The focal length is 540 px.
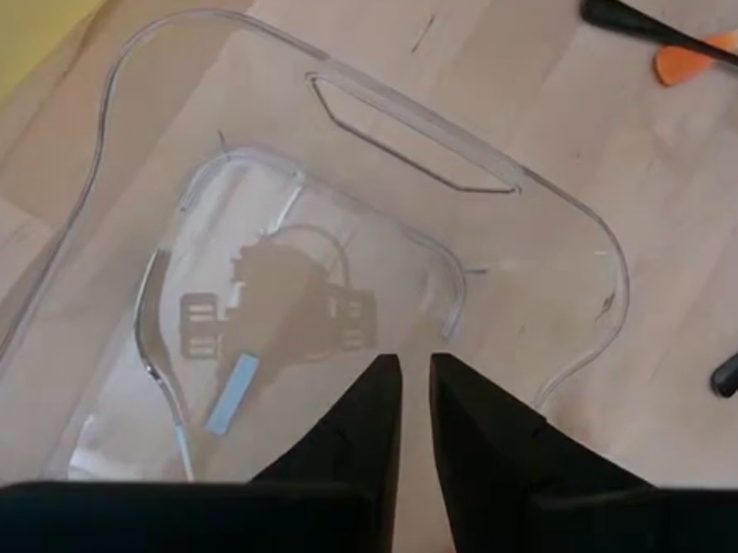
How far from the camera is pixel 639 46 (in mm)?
288

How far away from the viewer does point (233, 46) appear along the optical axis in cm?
24.7

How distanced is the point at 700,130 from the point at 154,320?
30.5 centimetres

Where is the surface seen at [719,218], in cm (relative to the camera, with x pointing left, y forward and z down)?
(-19.7, 30.0, -3.3)

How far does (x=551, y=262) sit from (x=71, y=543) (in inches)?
10.70

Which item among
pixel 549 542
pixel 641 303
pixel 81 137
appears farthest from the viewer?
pixel 641 303

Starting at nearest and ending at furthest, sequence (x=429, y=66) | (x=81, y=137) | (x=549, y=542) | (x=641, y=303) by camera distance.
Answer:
(x=549, y=542)
(x=81, y=137)
(x=429, y=66)
(x=641, y=303)

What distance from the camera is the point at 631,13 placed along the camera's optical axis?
0.285 meters

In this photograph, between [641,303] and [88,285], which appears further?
[641,303]

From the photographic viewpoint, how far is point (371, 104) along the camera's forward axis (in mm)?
260

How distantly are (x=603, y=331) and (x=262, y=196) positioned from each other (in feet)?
0.630

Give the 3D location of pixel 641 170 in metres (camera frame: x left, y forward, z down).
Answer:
(-0.147, 0.290, -0.058)

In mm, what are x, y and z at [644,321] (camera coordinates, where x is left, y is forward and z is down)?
(-151, 292, 25)

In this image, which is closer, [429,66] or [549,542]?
[549,542]

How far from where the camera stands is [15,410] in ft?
0.761

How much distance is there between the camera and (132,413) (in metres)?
0.241

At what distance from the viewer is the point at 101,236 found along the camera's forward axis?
0.237m

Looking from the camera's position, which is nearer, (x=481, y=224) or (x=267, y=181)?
(x=267, y=181)

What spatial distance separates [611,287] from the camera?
0.287 meters

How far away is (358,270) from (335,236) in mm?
20

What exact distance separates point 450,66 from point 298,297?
137 millimetres

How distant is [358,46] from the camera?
0.258 meters

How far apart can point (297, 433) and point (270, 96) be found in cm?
16.1
